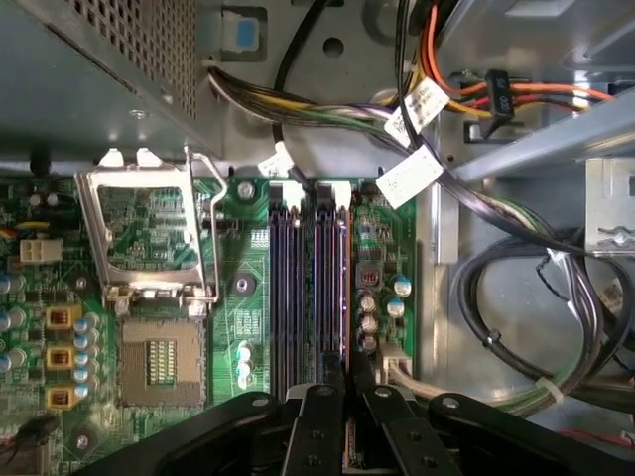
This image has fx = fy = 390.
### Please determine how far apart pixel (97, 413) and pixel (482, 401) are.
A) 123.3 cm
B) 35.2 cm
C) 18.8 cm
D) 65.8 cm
C)

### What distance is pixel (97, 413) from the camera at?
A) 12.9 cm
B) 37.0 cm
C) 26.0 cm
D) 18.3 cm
D)

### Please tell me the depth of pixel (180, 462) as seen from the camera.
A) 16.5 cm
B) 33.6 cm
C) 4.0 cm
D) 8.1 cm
D)

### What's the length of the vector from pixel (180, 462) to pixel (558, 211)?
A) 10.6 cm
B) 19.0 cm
B)

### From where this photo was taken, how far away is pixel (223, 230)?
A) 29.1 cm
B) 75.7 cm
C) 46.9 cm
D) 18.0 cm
D)

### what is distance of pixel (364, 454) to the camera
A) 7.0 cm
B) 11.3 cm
B)

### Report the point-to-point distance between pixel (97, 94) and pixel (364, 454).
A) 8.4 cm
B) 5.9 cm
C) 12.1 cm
C)

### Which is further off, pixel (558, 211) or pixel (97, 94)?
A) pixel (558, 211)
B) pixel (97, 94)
A)

